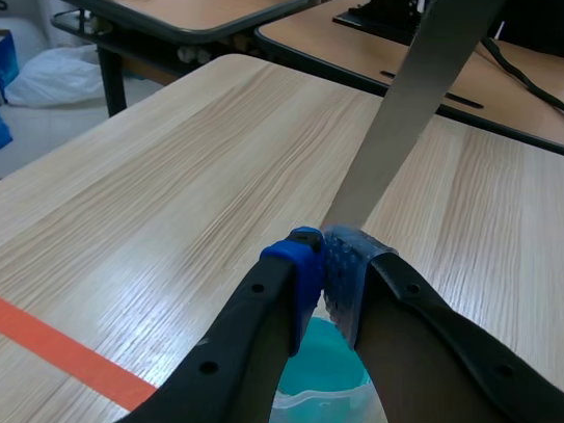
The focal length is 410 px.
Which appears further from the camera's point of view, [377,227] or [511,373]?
[377,227]

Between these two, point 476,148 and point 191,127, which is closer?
point 191,127

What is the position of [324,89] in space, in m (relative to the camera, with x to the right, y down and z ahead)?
(0.066, -0.187, 0.634)

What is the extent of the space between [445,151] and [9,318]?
0.504 meters

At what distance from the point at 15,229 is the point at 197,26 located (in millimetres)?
563

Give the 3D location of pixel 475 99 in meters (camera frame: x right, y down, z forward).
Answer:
(0.317, -0.184, 0.667)

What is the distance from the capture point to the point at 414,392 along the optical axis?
76 mm

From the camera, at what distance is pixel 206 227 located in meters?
0.381

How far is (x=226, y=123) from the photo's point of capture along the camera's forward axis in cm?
52.4

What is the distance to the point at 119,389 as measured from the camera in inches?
10.30

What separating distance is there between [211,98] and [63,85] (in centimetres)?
161.3

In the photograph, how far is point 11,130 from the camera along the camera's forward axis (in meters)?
1.744

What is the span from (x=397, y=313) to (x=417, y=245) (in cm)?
33.3

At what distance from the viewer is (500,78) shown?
75.0 cm

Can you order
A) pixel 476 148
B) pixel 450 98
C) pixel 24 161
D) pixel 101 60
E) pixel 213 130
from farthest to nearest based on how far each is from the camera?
pixel 24 161 > pixel 101 60 > pixel 450 98 > pixel 476 148 > pixel 213 130

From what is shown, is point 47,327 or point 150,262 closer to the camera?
point 47,327

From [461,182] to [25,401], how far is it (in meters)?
0.469

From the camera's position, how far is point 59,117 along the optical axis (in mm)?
1846

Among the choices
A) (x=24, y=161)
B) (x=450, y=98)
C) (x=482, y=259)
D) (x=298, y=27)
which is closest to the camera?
(x=482, y=259)

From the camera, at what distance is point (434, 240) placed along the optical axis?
15.86 inches

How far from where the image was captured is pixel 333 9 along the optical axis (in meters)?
0.951

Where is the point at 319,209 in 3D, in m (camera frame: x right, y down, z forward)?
(0.038, -0.002, 0.419)

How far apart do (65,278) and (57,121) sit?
1775mm
